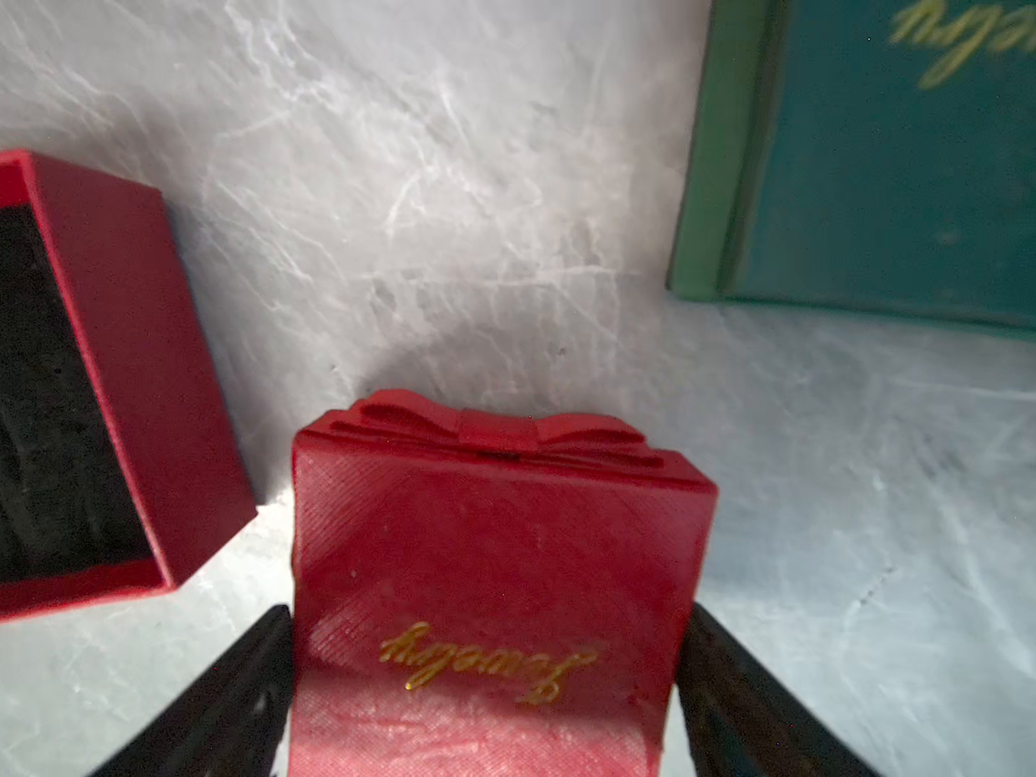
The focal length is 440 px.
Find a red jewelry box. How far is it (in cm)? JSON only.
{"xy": [500, 551], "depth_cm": 8.6}
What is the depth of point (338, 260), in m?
0.109
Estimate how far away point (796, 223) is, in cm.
7.0
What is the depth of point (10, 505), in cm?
10.5
